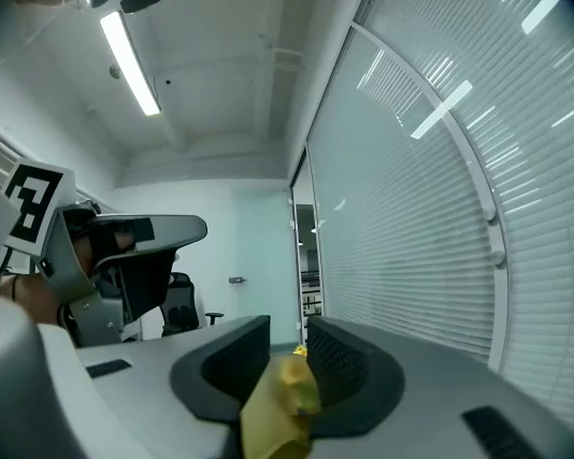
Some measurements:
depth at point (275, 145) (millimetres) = 2314
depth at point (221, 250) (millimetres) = 1825
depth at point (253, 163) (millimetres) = 2172
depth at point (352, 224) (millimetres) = 789
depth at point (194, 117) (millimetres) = 1818
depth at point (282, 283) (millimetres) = 1854
